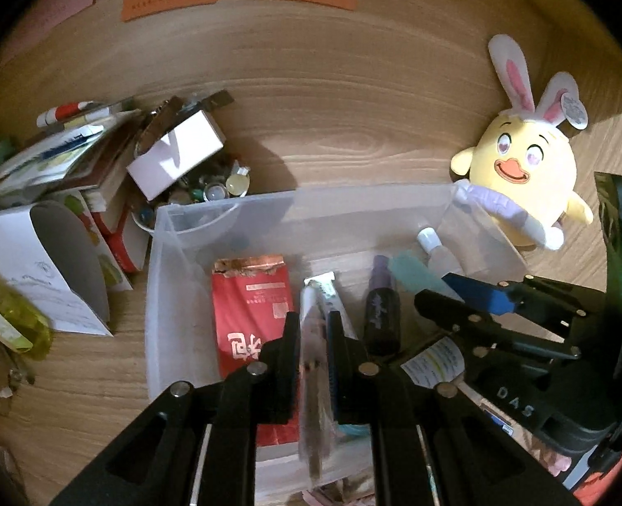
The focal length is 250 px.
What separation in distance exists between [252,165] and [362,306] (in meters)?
0.18

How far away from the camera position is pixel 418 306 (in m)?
0.15

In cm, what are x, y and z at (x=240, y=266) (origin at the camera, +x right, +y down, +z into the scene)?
(-5.1, 1.0, 17.7)

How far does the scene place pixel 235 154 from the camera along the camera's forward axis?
0.786 feet

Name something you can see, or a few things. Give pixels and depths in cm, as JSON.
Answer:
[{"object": "red pouch", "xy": [250, 311], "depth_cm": 16.3}, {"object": "white tube", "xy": [328, 294], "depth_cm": 18.5}]

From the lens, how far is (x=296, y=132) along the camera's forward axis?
0.24m

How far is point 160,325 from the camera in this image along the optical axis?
10.1cm

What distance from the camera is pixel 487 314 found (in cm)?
11.2

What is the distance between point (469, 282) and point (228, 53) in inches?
10.41

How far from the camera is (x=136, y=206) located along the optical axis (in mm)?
169

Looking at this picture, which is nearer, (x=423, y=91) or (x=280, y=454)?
(x=280, y=454)

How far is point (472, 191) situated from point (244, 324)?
0.28m

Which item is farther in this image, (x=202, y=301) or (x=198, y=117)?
(x=202, y=301)

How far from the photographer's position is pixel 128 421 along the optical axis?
115 millimetres

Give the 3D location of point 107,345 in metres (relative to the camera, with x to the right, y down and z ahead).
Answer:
(-0.168, 0.076, 0.148)

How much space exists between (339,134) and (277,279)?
17.6 cm

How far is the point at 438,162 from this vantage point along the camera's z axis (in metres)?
0.32

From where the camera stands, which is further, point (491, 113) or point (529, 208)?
point (491, 113)
